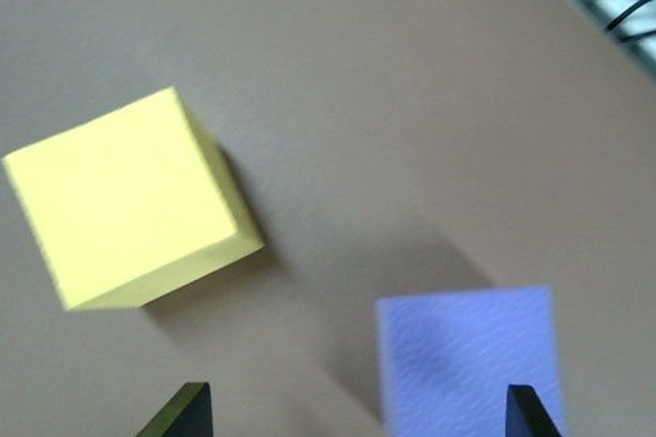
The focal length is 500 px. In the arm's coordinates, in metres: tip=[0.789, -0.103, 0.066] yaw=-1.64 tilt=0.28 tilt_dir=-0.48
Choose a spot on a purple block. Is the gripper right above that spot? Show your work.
Purple block: pixel (453, 347)
Spot straight below the gripper: (352, 382)
Offset right in the image ≈ 0.034 m
Offset up in the image ≈ 0.019 m
Image right, in the arm's axes = (cos(yaw), sin(yaw)) = (cos(-1.64), sin(-1.64)) = (-0.069, -0.998)
Image up, in the arm's axes = (-sin(yaw), cos(yaw)) = (0.998, -0.069)
Move = offset right × image right + offset up × image up = 0.034 × (-0.069, -0.998) + 0.019 × (0.998, -0.069) = (0.017, -0.035) m
Target = tip + move = (0.789, -0.103) + (0.017, -0.035) = (0.806, -0.138) m
Distance to move = √(0.017² + (-0.035)²) = 0.039 m
Lined up (within 0.02 m)? 0.039 ≥ 0.02, so no
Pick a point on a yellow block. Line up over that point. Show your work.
Yellow block: pixel (130, 196)
Spot straight below the gripper: (352, 382)
Offset right in the image ≈ -0.080 m
Offset up in the image ≈ 0.075 m
Image right, in the arm's axes = (cos(yaw), sin(yaw)) = (cos(-1.64), sin(-1.64)) = (-0.069, -0.998)
Image up, in the arm's axes = (-sin(yaw), cos(yaw)) = (0.998, -0.069)
Move = offset right × image right + offset up × image up = -0.080 × (-0.069, -0.998) + 0.075 × (0.998, -0.069) = (0.080, 0.075) m
Target = tip + move = (0.789, -0.103) + (0.080, 0.075) = (0.869, -0.028) m
Distance to move = √(0.080² + 0.075²) = 0.110 m
Lined up already (within 0.02 m)? 0.110 ≥ 0.02, so no
